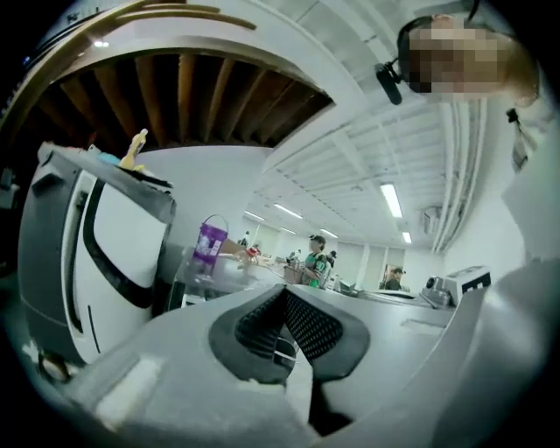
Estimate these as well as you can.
Give the depth of point (284, 127) relative to the camera. No need to be exact.
Answer: 162 centimetres
depth from camera for point (265, 193)
No need to be exact.
Answer: 441 centimetres
Which is farther away in this picture, point (367, 209) or point (303, 197)?
Answer: Point (303, 197)
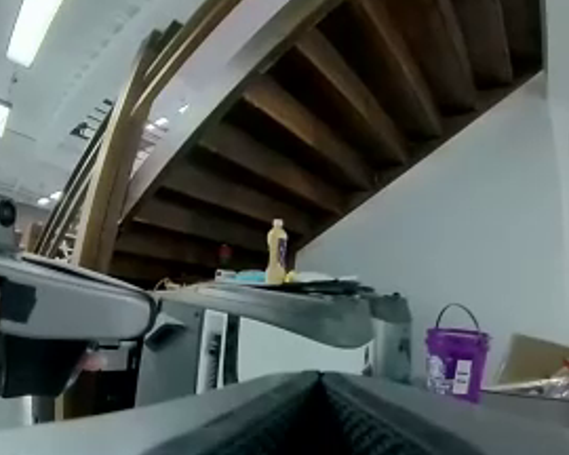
Give the depth of point (454, 394) relative to the camera. No need to be exact.
Answer: 65 centimetres
depth from camera for point (551, 207)
No need to be exact.
Answer: 143 centimetres
Which is farther away in this picture, point (319, 55) or point (530, 169)?
Answer: Point (530, 169)
